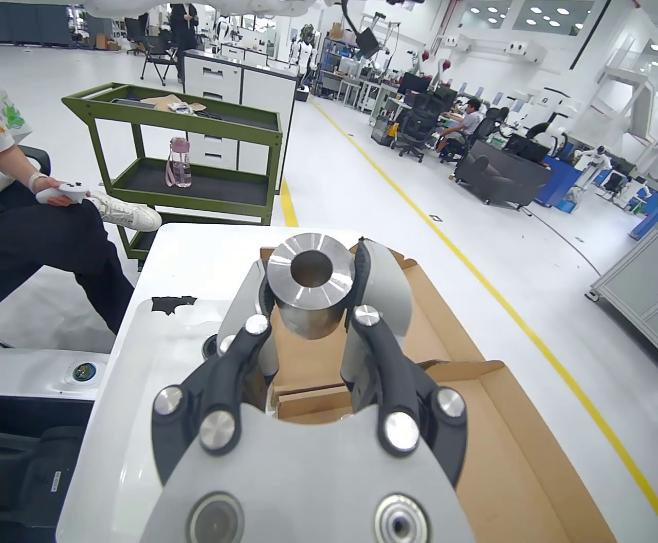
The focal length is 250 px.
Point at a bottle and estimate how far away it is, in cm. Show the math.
Location: (177, 172)
Endpoints: (178, 137), (178, 186)
Apparent span = 186 − 137 = 49 px
Real span ≈ 21.1 cm
Distance from the camera = focal length × real span / apparent span = 250 × 21.1 / 49 = 107.7 cm
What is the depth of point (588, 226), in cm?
312.3
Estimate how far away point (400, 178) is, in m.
2.87
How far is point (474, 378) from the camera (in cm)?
46.3
